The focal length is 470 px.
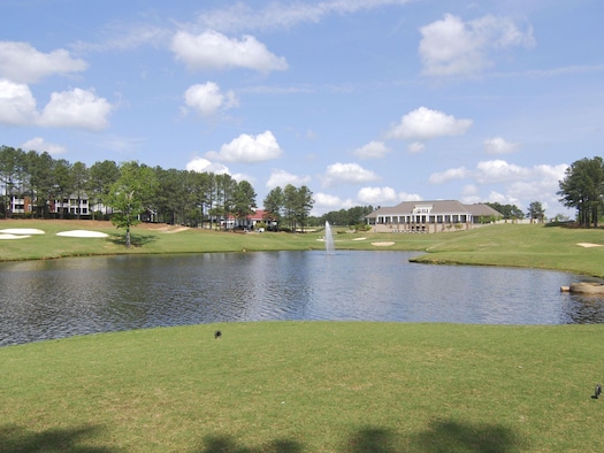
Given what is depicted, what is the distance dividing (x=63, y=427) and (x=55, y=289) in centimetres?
3160

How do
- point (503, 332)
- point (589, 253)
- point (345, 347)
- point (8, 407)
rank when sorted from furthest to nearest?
point (589, 253)
point (503, 332)
point (345, 347)
point (8, 407)

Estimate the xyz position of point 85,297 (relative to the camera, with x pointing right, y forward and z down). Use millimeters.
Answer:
(-15151, 33646, 4987)

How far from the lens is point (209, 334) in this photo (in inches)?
760

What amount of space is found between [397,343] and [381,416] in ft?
22.5

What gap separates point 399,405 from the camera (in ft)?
32.3

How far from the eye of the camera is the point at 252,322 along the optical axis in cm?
2285

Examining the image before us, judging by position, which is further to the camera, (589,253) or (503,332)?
(589,253)

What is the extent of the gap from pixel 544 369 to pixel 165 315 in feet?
69.4

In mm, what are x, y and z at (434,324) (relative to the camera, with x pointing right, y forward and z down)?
(5941, 20801, 4420)

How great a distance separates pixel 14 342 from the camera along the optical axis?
21452 millimetres

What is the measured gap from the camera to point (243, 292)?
36.8 metres

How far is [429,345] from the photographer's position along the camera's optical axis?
50.7ft

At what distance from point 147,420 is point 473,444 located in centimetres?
618

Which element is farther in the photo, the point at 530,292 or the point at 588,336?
the point at 530,292

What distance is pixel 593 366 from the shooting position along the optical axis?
12.7m

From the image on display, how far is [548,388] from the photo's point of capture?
10.9 metres

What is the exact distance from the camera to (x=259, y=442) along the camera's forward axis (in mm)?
8240

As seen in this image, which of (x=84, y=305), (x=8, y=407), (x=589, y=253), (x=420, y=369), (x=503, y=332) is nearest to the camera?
(x=8, y=407)

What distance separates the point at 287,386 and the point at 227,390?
1.40m

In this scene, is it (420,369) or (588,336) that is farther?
(588,336)

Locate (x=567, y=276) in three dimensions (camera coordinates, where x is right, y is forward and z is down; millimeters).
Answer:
(26952, 46485, 5092)

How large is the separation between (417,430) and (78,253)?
69.8m
